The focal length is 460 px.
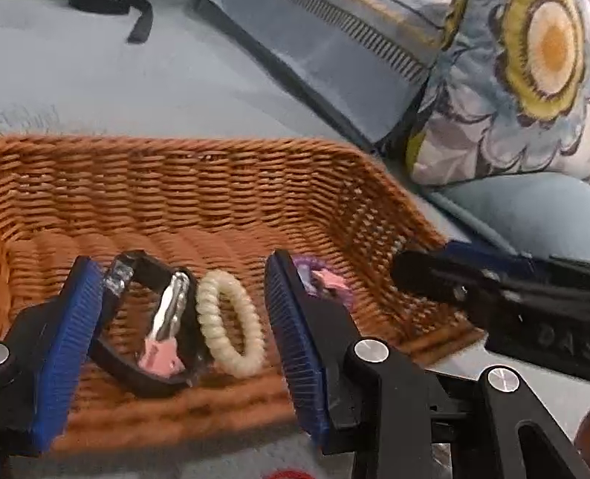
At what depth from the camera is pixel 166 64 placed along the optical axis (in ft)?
1.965

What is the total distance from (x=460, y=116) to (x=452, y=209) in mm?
104

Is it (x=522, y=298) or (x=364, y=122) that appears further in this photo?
(x=364, y=122)

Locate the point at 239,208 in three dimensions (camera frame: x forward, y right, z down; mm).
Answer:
(322, -39, -22)

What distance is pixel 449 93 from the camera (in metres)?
0.469

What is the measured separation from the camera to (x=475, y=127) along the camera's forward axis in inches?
18.44

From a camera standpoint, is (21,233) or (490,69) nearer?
(21,233)

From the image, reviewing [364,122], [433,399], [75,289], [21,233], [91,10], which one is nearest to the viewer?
[433,399]

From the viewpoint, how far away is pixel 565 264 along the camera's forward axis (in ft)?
0.654

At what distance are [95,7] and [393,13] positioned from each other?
1.990ft

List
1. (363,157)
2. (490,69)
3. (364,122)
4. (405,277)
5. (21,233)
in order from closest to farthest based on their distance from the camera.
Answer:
(405,277) < (21,233) < (363,157) < (490,69) < (364,122)

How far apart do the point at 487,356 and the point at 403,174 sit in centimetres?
28.5

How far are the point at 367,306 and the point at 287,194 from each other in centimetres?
10.4

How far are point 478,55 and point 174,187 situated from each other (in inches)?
14.01

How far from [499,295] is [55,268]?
0.225 metres

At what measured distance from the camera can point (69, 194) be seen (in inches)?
10.18

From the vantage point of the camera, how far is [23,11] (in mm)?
659

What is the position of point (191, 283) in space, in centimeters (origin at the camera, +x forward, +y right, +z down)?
(22.4, -5.1, 2.2)

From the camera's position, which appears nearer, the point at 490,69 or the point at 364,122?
the point at 490,69

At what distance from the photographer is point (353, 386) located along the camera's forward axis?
0.258ft

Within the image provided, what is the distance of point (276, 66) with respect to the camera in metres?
0.754

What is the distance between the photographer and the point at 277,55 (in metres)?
0.733

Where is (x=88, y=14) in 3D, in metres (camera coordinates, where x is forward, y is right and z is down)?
(0.738, -0.389, -0.432)
